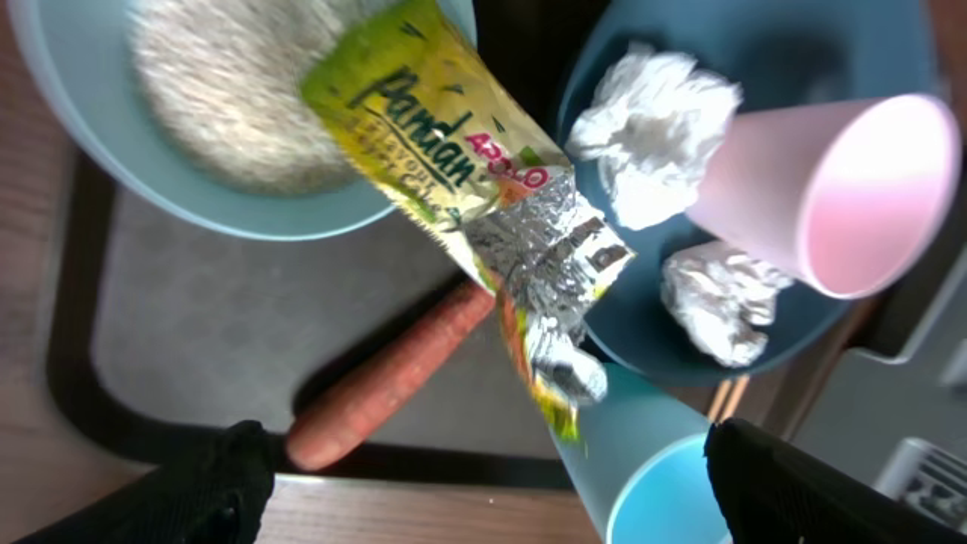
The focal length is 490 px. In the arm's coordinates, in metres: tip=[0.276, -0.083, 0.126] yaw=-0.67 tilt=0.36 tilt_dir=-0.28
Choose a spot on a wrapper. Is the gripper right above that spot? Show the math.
Wrapper: pixel (722, 286)
Spot straight below the gripper: (382, 255)
Error right in the picture ~ 0.157 m
Error up in the picture ~ -0.019 m
Picture right, in the arm's axes = (cos(yaw), sin(yaw)) = (cos(-0.67), sin(-0.67)) = (0.784, -0.621)
Picture up, in the arm's axes = (-sin(yaw), cos(yaw)) = (0.621, 0.784)
Move = error right * picture right + error up * picture up = 0.157 * (0.784, -0.621) + (-0.019) * (0.621, 0.784) = (0.111, -0.112) m
New position = tip + move = (0.276, -0.083) + (0.111, -0.112) = (0.387, -0.195) m
Distance to move = sqrt(0.111**2 + (-0.112)**2) = 0.158 m
Lined up (within 0.02 m)? 0.158 >= 0.02, so no
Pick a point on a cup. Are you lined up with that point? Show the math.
Cup: pixel (790, 212)
Spot straight below the gripper: (382, 255)
Error right in the picture ~ 0.136 m
Error up in the picture ~ 0.028 m
Picture right, in the arm's axes = (cos(yaw), sin(yaw)) = (cos(-0.67), sin(-0.67)) = (0.784, -0.621)
Picture up, in the arm's axes = (-sin(yaw), cos(yaw)) = (0.621, 0.784)
Move = error right * picture right + error up * picture up = 0.136 * (0.784, -0.621) + 0.028 * (0.621, 0.784) = (0.124, -0.063) m
New position = tip + move = (0.276, -0.083) + (0.124, -0.063) = (0.400, -0.146) m
Distance to move = sqrt(0.124**2 + (-0.063)**2) = 0.139 m
Lined up (within 0.02 m)? 0.139 >= 0.02, so no
